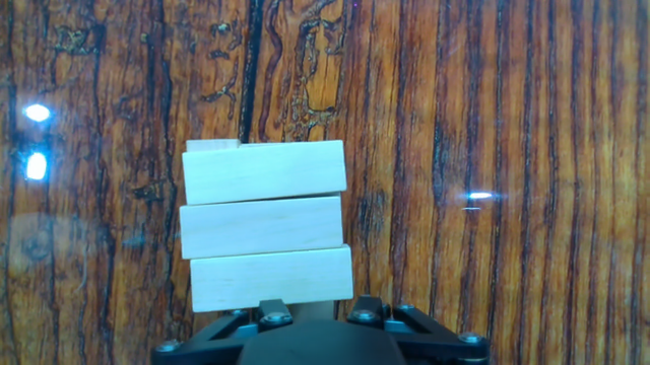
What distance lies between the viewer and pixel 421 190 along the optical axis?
31.1 cm

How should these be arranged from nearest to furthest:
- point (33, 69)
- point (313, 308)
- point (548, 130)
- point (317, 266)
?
point (317, 266)
point (313, 308)
point (33, 69)
point (548, 130)

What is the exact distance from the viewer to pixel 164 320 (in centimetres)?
29.8

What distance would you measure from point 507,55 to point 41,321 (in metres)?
0.35

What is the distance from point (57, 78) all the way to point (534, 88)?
0.31 m

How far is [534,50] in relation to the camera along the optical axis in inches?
12.40

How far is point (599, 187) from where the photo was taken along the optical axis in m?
0.32

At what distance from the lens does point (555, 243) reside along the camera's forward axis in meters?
0.32

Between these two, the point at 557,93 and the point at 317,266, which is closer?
the point at 317,266

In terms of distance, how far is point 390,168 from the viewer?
12.17 inches

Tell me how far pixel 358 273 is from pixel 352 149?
0.08m

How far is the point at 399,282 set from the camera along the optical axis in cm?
31.0

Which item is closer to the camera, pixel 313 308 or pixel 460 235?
pixel 313 308

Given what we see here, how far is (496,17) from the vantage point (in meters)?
0.31

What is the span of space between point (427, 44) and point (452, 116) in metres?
0.05

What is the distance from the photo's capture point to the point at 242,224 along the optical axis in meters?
0.22

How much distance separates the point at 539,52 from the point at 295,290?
0.23 meters

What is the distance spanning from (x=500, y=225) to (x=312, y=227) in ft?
0.52

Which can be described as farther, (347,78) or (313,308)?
(347,78)

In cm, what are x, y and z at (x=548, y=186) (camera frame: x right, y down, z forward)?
(15.1, 0.5, 31.6)

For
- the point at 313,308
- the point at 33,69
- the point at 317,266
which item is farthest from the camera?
the point at 33,69

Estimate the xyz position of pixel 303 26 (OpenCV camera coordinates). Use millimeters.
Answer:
(-16, -100, 303)

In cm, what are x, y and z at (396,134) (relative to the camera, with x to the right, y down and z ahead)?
(4.6, -3.0, 30.9)
